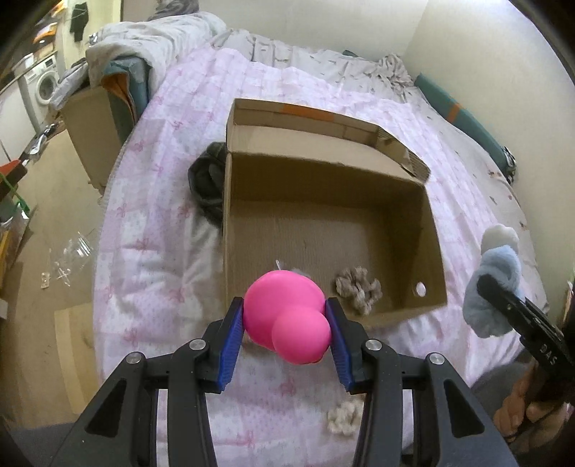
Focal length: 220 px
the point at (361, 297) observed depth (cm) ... 28.4
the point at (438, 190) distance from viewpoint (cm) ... 48.3
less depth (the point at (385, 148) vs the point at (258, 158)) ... point at (258, 158)
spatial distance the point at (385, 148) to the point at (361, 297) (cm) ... 28.2
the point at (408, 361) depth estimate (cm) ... 6.5
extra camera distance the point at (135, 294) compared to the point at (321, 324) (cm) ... 14.0
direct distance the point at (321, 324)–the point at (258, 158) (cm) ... 18.2
